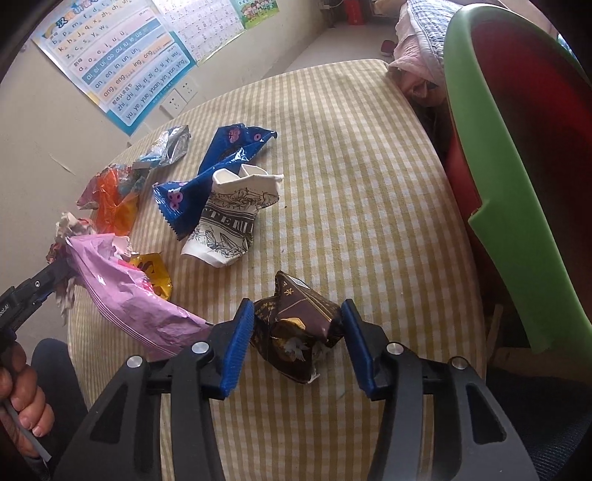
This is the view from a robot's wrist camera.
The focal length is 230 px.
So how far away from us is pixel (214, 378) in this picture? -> Approx. 6.4 centimeters
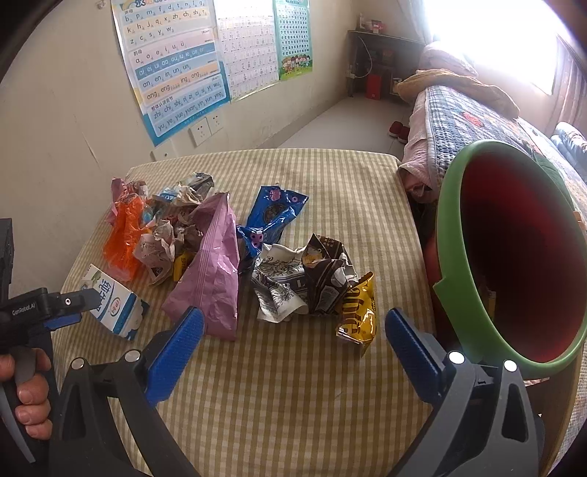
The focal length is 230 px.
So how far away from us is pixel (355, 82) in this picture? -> Approx. 174.5 centimeters
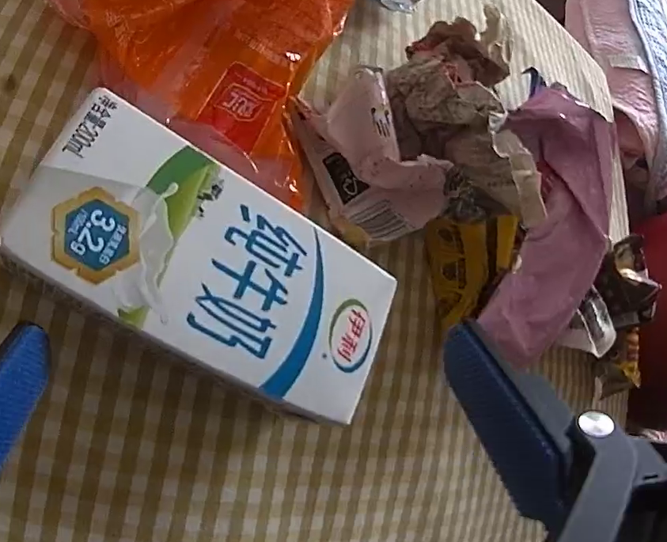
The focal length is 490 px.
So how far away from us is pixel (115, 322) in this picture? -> Approx. 10.9 centimeters
